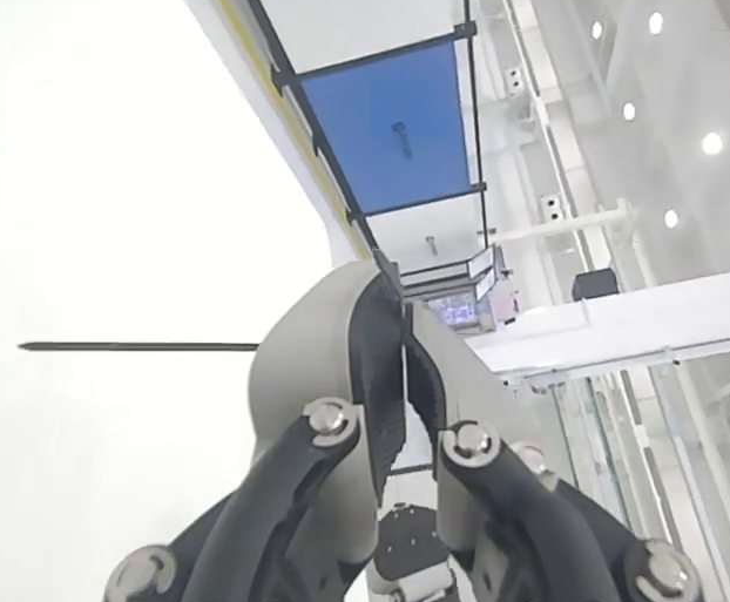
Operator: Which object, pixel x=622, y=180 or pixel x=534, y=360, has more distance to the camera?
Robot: Pixel x=622, y=180.
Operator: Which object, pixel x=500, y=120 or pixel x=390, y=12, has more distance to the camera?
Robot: Pixel x=500, y=120.
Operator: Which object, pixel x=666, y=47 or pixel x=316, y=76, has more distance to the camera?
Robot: Pixel x=666, y=47.
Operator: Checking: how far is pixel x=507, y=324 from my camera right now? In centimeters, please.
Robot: 451 cm.
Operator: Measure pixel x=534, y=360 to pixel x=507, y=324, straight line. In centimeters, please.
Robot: 39 cm.
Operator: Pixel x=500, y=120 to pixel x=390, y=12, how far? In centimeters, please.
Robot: 448 cm.
